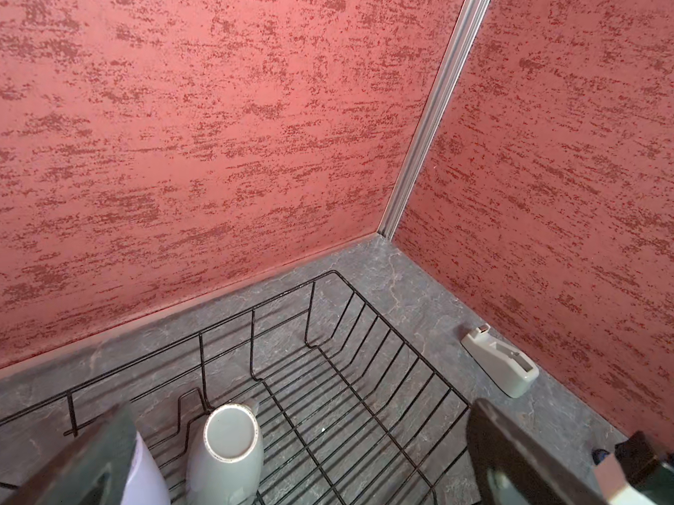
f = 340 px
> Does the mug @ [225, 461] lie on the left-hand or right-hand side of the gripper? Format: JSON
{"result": "left"}
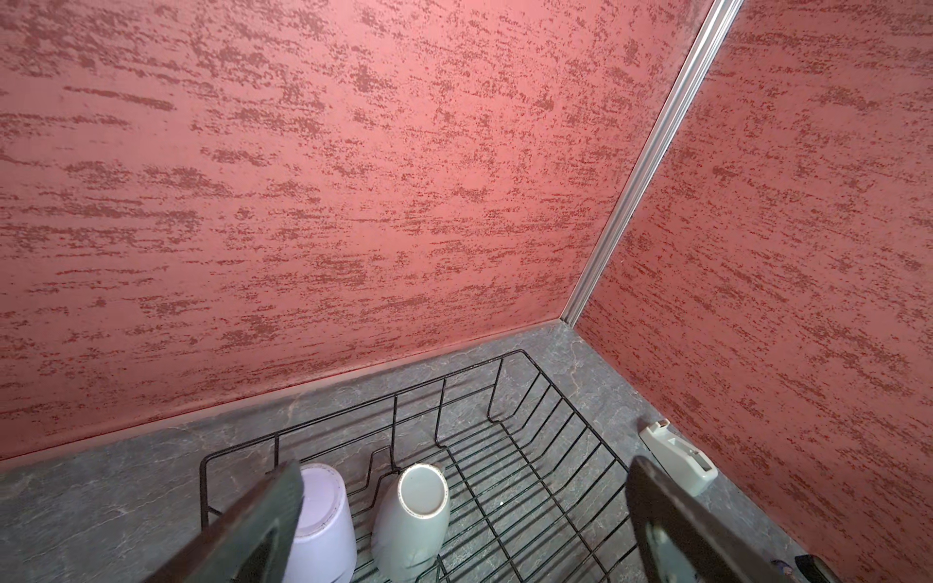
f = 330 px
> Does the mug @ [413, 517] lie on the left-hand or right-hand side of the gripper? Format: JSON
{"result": "left"}
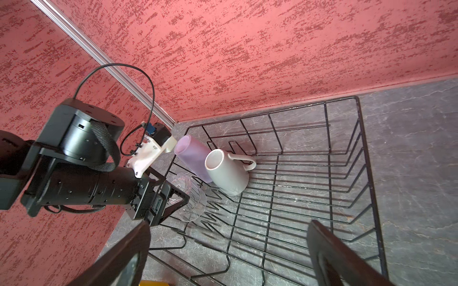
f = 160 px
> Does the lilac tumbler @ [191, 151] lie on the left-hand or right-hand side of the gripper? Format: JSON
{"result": "left"}
